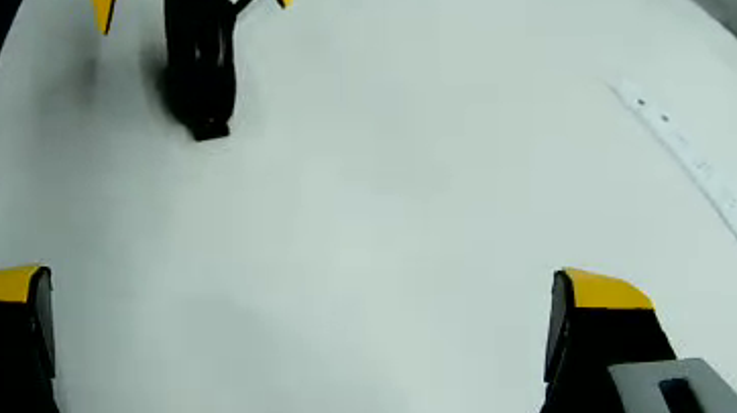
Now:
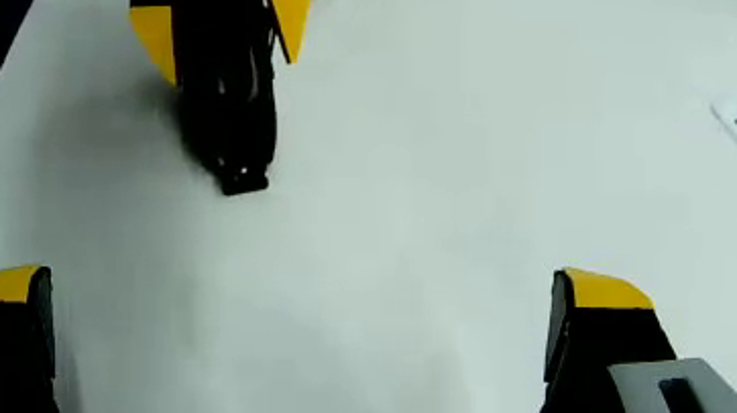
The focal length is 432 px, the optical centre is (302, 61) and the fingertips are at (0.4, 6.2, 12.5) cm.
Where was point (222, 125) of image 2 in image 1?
[198, 85]
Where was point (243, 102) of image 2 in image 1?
[213, 66]
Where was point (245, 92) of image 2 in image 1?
[214, 59]
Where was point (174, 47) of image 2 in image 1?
[164, 22]
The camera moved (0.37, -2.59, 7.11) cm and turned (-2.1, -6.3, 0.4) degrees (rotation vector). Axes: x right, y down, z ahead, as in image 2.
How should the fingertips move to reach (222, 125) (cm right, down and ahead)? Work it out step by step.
Same point in image 1: (198, 85)
Lens distortion: small
Corrected for the turn = (198, 85) rotated by (2.1, 6.3, -0.4) degrees = (247, 69)
Shift in y = 69 - 125 = -56 px
Pixels from centre = 69 - 61 = 8 px
Depth = (focal length · move down - pixels from centre · move ahead) / shift = (432 · (-2.59) - 8 · 7.11) / (-56) = (-1118.88 - 56.88) / (-56) = -1175.76 / (-56) = 21.0 cm
Right of the camera = (x - centre x) · depth / focal length = (222 - 302) · 21.0 / 432 = -3.9 cm
Down from the camera = (y - centre y) · depth / focal length = (125 - 61) · 21.0 / 432 = 3.1 cm
From the fingertips = (right, down, depth) - fingertips = (-3.9, 3.1, 21.0) - (0.4, 6.2, 12.5) = (-4.3, -3.1, 8.5) cm
Between the fingers? no
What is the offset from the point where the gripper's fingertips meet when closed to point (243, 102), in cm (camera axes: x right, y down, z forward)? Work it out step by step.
Same point in image 1: (213, 66)
Lens distortion: small
Corrected for the turn = (213, 66) rotated by (2.1, 6.3, -0.4) degrees = (262, 51)
Shift in y = 51 - 102 = -51 px
Pixels from centre = 51 - 61 = -10 px
Depth = (focal length · move down - pixels from centre · move ahead) / shift = (432 · (-2.59) - (-10) · 7.11) / (-51) = (-1118.88 - (-71.1)) / (-51) = -1047.78 / (-51) = 20.5 cm
Right of the camera = (x - centre x) · depth / focal length = (243 - 302) · 20.5 / 432 = -2.8 cm
Down from the camera = (y - centre y) · depth / focal length = (102 - 61) · 20.5 / 432 = 1.9 cm
From the fingertips = (right, down, depth) - fingertips = (-2.8, 1.9, 20.5) - (0.4, 6.2, 12.5) = (-3.2, -4.3, 8.0) cm
Between the fingers? no
